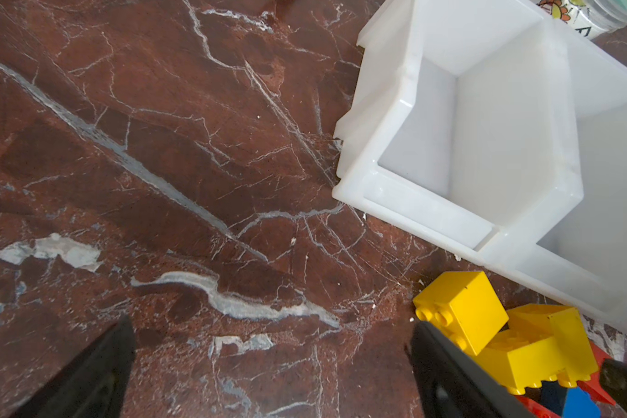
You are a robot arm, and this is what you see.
In the image, the sideways direction away from the glossy yellow studded brick at column 460, row 304 for the gripper is left.
With the camera unmoved, the horizontal direction the yellow lego at column 520, row 358 must move in to be centred is left.
